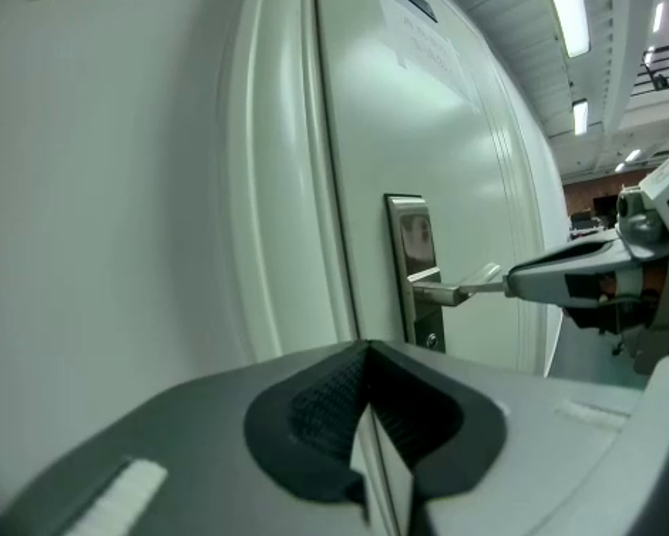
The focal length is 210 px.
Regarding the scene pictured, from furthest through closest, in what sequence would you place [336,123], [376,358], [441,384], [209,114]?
[336,123] > [209,114] > [376,358] > [441,384]

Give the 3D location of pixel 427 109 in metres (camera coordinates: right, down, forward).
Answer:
(0.152, -0.272, 0.284)

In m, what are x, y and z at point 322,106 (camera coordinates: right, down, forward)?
(-0.019, -0.171, 0.194)

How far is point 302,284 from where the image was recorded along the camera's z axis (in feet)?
0.592

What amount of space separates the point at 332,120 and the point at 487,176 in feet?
1.385

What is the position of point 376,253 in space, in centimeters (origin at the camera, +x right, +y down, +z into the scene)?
(4.5, -1.6, 22.7)

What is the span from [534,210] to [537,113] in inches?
107.76

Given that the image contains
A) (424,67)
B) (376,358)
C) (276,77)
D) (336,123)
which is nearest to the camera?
(376,358)

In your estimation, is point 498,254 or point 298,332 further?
point 498,254

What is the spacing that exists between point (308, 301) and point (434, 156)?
0.292 meters

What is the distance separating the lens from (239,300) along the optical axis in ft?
0.486

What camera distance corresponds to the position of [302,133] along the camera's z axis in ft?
0.596

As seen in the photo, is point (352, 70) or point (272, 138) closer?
point (272, 138)

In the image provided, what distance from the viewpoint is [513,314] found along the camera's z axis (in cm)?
46.5

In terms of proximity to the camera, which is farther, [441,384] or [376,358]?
[376,358]

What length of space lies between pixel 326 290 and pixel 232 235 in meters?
0.093

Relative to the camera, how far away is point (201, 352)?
14.9cm

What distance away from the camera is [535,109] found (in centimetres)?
156.9

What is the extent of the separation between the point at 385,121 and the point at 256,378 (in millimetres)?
294

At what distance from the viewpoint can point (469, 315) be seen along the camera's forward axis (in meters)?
0.331

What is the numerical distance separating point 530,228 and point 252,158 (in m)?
0.912

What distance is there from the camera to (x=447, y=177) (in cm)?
30.4

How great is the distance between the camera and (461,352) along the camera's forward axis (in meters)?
0.320
